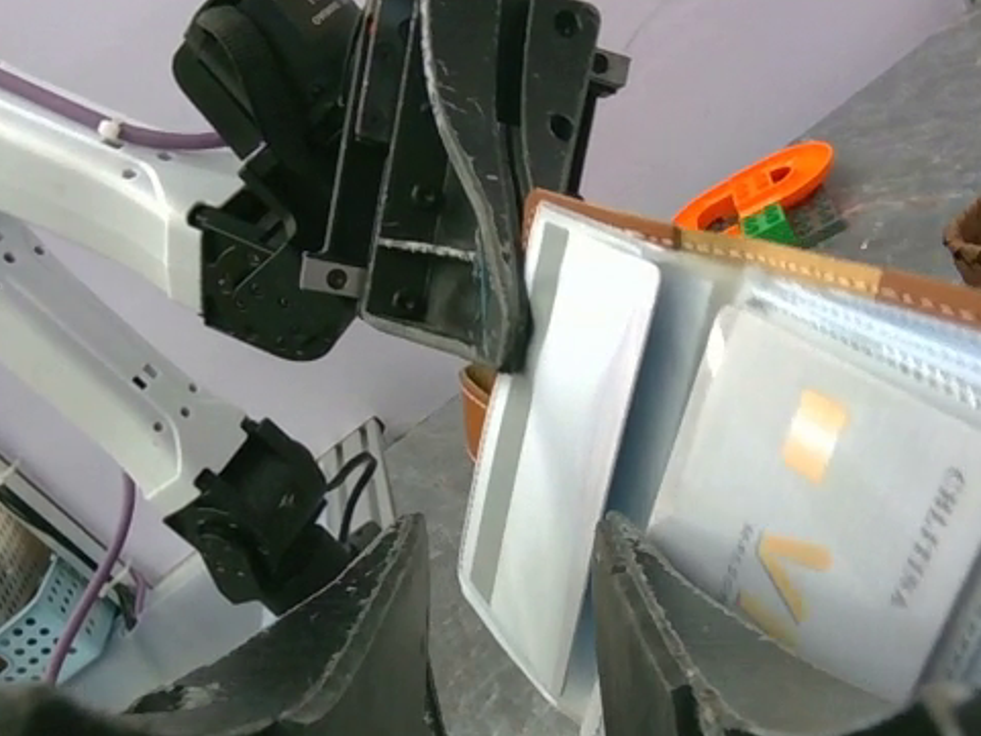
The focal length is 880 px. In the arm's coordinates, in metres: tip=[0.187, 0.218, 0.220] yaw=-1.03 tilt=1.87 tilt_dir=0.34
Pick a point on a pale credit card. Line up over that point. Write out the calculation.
Pale credit card: at (833, 496)
Going straight down, the gripper lands: below the image
Error right in the image ≈ 0.049 m
Error up in the image ≈ -0.029 m (measured parallel to the ground, though from here the point appears above the landing spot)
Image right, in the arm's axes = (cos(yaw), sin(yaw)) = (cos(-1.03), sin(-1.03)) = (0.515, -0.857)
Image up, in the arm's axes = (-sin(yaw), cos(yaw)) = (0.857, 0.515)
Move = error right * image right + error up * image up = 0.049 * (0.515, -0.857) + (-0.029) * (0.857, 0.515) = (0.000, -0.057) m
New position = tip + move = (0.187, 0.218) + (0.000, -0.057) = (0.187, 0.161) m
Length of the move = sqrt(0.000^2 + (-0.057)^2) = 0.057 m
Lined up to begin with (within 0.02 m)? 0.057 >= 0.02, so no
